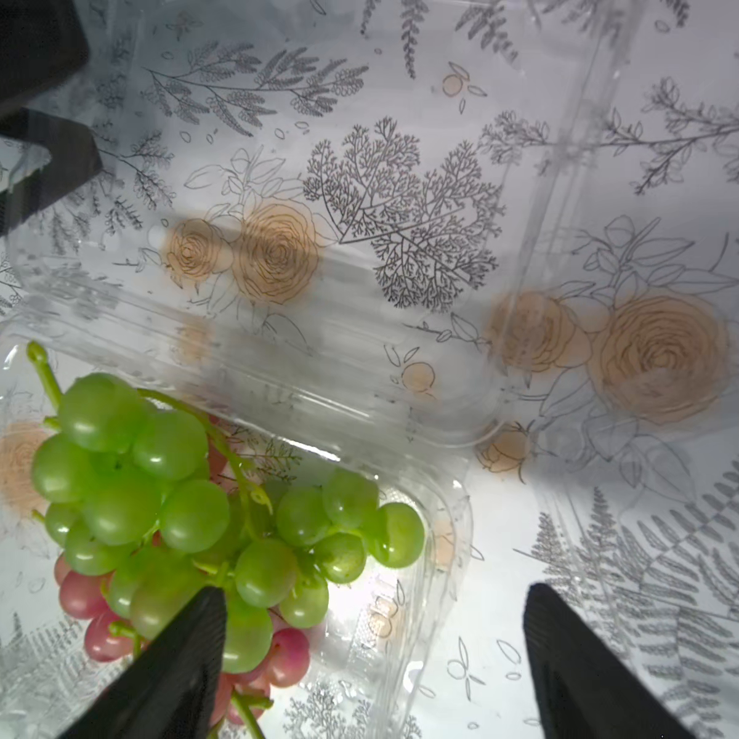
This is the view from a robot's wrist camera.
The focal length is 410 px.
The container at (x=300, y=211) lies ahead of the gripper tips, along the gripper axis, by 0.118 m.
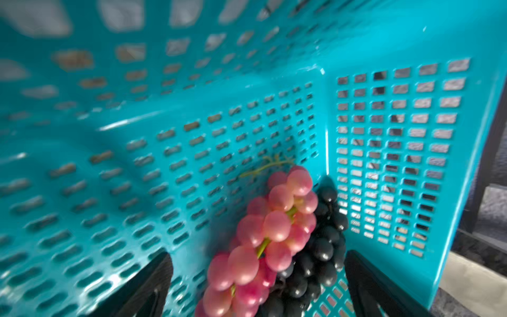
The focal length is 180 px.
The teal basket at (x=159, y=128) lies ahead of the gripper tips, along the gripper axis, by 0.042 m.
